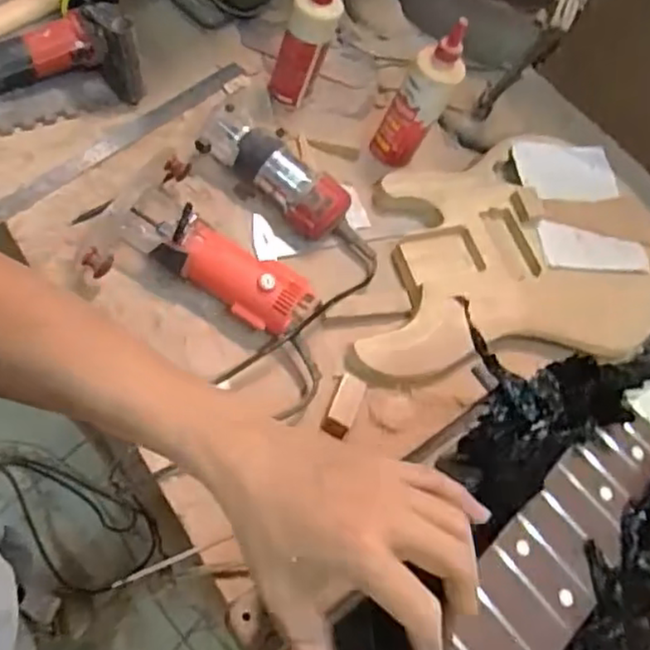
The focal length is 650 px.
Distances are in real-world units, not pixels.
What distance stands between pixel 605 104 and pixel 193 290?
0.778m

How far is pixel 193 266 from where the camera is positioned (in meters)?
0.763

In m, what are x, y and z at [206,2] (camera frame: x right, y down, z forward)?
(-0.191, -0.518, 0.963)

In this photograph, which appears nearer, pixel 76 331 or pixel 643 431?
pixel 76 331

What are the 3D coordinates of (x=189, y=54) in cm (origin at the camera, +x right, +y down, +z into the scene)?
(-21.1, -41.9, 93.6)

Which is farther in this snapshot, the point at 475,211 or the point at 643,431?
the point at 475,211

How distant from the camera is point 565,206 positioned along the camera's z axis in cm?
95.5

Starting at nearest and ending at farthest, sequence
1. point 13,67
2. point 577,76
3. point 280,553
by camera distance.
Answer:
point 280,553 → point 13,67 → point 577,76

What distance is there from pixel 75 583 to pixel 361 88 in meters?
1.030

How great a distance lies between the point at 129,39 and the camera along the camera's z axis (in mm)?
758

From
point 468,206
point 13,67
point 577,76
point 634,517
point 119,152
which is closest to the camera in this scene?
point 634,517

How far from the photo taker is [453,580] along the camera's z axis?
37.7cm

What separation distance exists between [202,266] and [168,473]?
0.752ft

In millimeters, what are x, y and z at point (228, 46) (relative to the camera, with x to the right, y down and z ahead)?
(-153, -436, 954)

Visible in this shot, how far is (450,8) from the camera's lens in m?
1.118

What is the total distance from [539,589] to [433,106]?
0.619 m

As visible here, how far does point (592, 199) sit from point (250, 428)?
0.755m

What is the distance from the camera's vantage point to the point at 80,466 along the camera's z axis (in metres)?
1.323

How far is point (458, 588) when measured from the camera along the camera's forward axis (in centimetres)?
37.9

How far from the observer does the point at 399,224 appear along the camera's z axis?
91.0cm

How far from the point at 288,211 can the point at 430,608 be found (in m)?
0.578

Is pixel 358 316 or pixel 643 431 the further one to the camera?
pixel 358 316

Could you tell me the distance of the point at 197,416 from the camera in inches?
15.27
